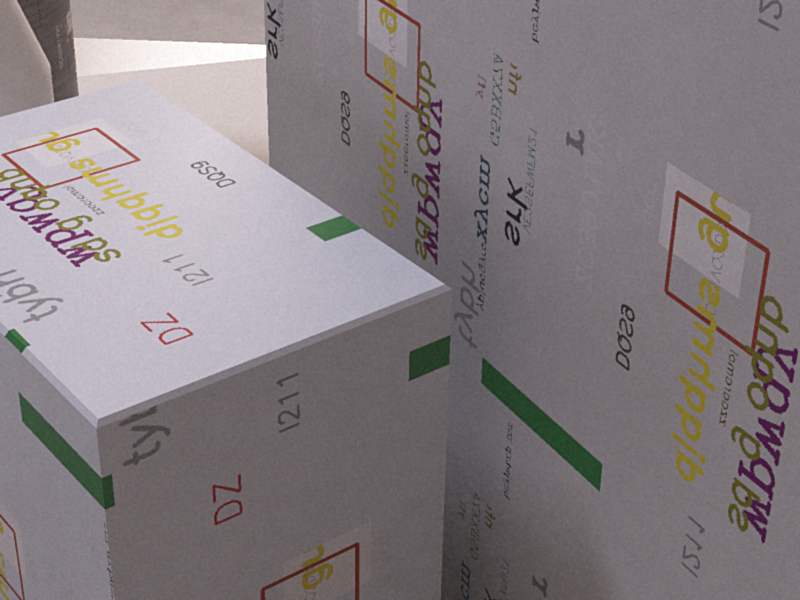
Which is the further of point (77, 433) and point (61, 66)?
point (61, 66)

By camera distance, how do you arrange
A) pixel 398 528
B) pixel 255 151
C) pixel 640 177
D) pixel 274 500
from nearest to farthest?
pixel 640 177, pixel 274 500, pixel 398 528, pixel 255 151

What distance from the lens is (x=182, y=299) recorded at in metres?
0.239

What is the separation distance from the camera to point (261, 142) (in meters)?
0.648

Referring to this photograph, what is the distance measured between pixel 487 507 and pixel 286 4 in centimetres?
10.2

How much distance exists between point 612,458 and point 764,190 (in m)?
0.061

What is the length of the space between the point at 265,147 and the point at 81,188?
37.8 cm

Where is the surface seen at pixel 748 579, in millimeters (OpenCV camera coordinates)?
(48, 39, 221)

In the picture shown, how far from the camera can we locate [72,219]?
25.9 cm

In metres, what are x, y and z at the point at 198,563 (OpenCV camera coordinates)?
(-0.030, 0.039, 0.236)

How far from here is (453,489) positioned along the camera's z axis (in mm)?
294

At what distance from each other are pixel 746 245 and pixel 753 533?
0.042 meters

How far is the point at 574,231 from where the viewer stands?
23.6 cm

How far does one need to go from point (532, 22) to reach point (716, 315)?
5.2cm

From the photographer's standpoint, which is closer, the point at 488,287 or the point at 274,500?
the point at 274,500

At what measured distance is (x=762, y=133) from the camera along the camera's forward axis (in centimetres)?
19.4

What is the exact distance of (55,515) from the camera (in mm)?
238

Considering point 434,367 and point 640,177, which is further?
point 434,367

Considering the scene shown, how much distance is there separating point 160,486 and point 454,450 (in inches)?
3.11

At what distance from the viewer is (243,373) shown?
224mm

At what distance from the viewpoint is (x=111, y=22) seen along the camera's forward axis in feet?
8.873

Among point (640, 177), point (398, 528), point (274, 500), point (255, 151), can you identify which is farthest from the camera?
point (255, 151)

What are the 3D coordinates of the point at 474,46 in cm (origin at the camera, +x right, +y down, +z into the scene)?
(1.2, -3.9, 24.8)
